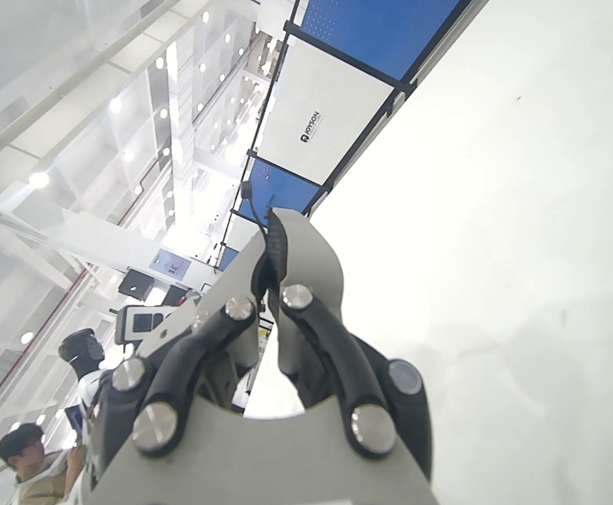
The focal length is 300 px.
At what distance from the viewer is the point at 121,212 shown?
730.3 centimetres

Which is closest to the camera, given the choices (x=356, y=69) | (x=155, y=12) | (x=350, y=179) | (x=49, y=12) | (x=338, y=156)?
(x=350, y=179)

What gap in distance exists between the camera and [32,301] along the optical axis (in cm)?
674.8

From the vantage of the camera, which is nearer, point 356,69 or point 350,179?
point 350,179

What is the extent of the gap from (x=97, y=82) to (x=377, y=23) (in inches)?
249.66

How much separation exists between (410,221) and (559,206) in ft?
0.448

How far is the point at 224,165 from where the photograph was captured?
7919 millimetres

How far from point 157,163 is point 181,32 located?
131.82 inches

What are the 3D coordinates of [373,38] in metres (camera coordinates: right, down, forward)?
(0.474, -1.532, 1.956)

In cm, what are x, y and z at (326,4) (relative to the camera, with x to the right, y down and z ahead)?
(13.8, -169.7, 181.5)

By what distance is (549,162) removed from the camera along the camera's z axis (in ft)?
0.609

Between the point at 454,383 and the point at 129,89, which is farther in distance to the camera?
the point at 129,89

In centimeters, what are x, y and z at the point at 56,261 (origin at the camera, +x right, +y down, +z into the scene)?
(-664.1, 23.2, 674.4)

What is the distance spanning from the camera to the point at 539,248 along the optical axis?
0.559 ft

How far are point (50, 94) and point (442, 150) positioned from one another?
7.665 meters

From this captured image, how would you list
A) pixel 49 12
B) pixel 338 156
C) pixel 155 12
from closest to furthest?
1. pixel 338 156
2. pixel 49 12
3. pixel 155 12

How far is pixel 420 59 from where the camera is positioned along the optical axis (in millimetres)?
2043

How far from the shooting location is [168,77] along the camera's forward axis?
6.767 m

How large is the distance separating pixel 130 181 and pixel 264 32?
6.014 metres

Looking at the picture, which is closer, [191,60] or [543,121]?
[543,121]

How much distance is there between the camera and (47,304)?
717.5 cm

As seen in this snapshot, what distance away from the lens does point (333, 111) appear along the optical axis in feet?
8.074

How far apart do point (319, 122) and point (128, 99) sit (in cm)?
618.0
